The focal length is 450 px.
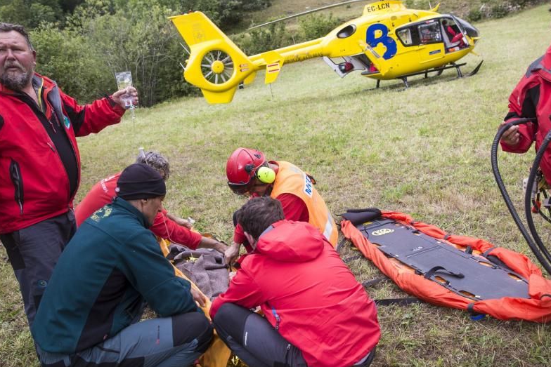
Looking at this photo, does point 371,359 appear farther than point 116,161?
No

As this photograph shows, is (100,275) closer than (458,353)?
Yes

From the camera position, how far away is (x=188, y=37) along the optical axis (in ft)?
42.5

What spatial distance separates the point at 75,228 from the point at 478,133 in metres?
6.54

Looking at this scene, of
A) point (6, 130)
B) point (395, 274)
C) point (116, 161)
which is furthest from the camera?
point (116, 161)

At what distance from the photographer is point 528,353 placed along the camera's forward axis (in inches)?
115

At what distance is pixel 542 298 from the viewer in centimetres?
313

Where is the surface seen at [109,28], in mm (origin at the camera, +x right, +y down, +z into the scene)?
(-7736, -7265, 21458)

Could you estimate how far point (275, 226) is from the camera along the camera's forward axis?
2.65 metres

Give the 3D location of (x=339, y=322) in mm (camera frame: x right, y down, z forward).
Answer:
(346, 755, 2439)

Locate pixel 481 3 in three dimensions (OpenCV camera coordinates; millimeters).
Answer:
(13556, -11860, 29555)

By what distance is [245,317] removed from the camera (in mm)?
2723

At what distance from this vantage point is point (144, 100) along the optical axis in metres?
22.4

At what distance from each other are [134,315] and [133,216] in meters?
0.67

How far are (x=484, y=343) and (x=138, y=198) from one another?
2483mm

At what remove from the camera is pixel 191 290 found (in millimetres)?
3314

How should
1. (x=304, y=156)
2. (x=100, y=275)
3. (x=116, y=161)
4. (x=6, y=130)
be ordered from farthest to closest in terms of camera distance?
1. (x=116, y=161)
2. (x=304, y=156)
3. (x=6, y=130)
4. (x=100, y=275)

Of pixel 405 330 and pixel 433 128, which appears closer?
pixel 405 330

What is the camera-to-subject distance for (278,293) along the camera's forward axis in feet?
8.37

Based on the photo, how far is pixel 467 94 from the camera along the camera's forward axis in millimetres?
10475

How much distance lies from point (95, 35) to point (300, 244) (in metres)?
21.9

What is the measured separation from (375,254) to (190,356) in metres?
2.18

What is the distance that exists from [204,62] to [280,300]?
38.4 ft
